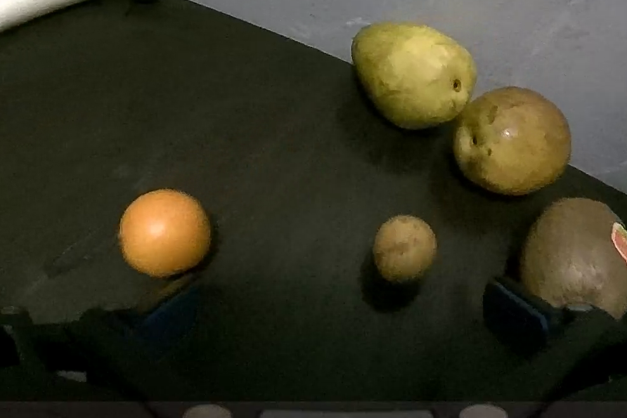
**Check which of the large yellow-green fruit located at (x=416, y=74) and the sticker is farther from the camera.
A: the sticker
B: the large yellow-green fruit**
B

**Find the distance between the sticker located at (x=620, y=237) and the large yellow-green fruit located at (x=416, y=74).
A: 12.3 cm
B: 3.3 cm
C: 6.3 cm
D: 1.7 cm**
A

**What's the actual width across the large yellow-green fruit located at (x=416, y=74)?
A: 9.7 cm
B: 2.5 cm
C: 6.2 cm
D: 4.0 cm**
C

